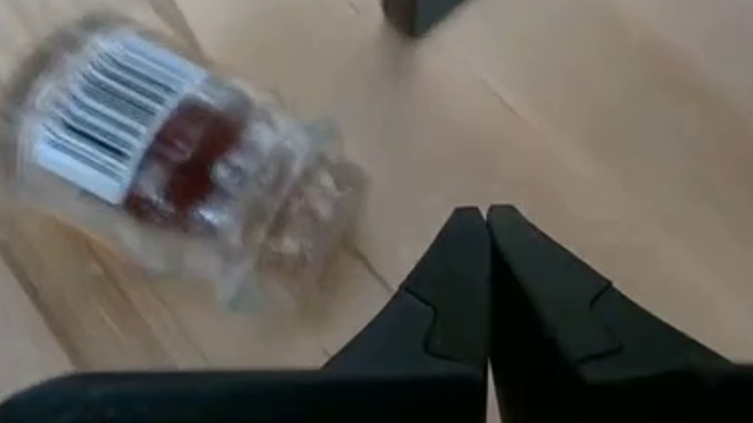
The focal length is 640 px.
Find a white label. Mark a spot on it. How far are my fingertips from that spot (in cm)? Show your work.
Where the fingertips would meet: pixel (487, 236), depth ≈ 10.9 cm
White label: pixel (129, 84), depth ≈ 11.1 cm
Ahead = object depth − fingertip depth = 11.1 − 10.9 = 0.2 cm
Right of the fingertips ≈ -6.2 cm
Down from the fingertips ≈ -2.6 cm
Total distance = √(ahead² + right² + down²) = √(0.2² + (-6.2)² + (-2.6)²) = 6.7 cm
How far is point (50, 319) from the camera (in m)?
0.129
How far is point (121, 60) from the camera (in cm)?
11.3
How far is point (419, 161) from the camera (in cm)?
14.7
